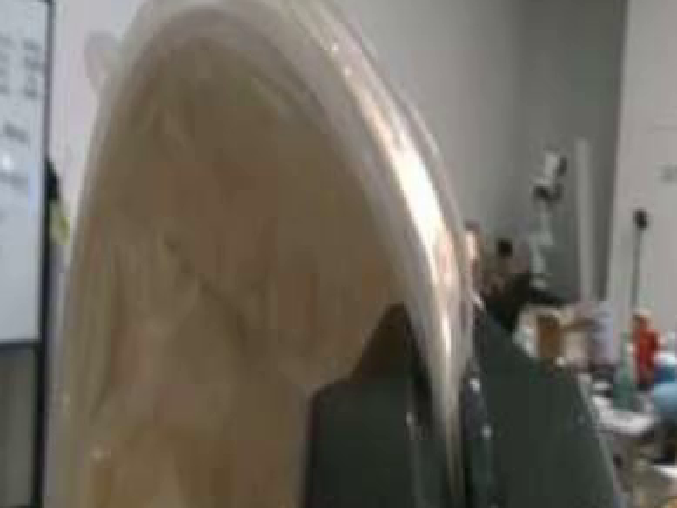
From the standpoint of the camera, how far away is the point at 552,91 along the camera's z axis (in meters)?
6.174

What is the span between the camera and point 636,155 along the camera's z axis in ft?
17.884

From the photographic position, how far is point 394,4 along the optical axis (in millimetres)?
4986

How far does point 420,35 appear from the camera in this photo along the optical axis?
528.1 cm

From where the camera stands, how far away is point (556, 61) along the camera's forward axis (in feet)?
20.351

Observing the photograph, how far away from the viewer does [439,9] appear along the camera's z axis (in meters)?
5.461

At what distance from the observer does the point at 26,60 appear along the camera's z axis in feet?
9.440

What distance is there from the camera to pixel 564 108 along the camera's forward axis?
20.020 feet
